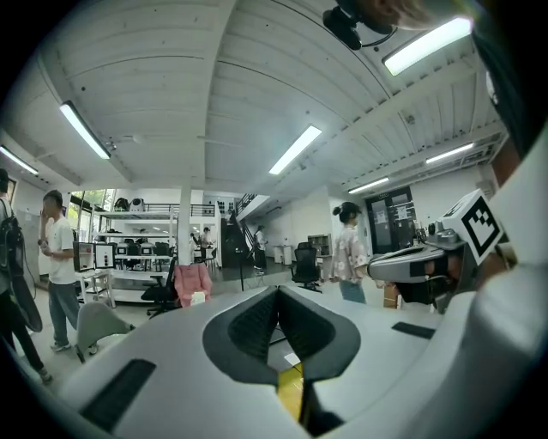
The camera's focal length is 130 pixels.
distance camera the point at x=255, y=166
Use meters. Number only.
2.716

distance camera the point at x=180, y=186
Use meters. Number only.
2.730

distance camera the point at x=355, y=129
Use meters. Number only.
1.583

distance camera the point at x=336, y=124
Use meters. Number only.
1.616

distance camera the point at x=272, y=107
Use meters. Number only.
1.365

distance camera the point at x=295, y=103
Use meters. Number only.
1.306

